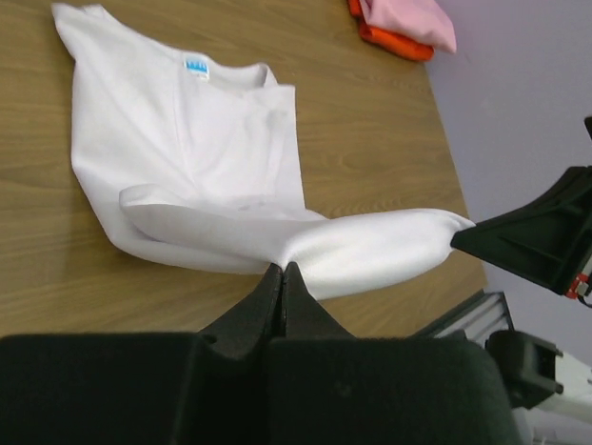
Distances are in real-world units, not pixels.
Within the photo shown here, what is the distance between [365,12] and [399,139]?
0.210 m

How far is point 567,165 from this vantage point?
2.157 feet

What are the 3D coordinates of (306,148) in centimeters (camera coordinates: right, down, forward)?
(1.4, -9.2, 46.4)

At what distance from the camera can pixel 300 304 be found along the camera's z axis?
99mm

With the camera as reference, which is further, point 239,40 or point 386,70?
point 386,70

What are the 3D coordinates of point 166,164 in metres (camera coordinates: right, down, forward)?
(-0.111, -0.050, 0.320)

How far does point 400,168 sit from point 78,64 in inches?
18.36

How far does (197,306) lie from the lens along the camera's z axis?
321 mm

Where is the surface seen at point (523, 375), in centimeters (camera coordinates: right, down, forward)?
(26.3, 17.7, 42.1)

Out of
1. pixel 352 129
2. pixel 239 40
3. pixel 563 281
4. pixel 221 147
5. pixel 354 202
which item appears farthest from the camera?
pixel 352 129

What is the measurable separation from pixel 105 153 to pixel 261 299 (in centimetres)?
24.5

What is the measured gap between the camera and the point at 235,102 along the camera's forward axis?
1.287ft

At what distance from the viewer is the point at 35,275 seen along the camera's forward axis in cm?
24.9

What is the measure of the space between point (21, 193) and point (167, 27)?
214 millimetres

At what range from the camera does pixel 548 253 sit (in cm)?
28.6

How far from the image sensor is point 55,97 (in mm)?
283

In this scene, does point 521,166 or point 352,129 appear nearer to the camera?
point 352,129

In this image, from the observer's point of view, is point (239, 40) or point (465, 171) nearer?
point (239, 40)

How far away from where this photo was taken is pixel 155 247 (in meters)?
0.225

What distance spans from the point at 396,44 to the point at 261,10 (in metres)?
0.297

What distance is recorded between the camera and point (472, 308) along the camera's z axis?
2.231 ft

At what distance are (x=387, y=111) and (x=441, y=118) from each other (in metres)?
0.243

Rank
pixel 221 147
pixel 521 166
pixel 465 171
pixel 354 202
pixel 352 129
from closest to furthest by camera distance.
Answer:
1. pixel 221 147
2. pixel 354 202
3. pixel 352 129
4. pixel 521 166
5. pixel 465 171
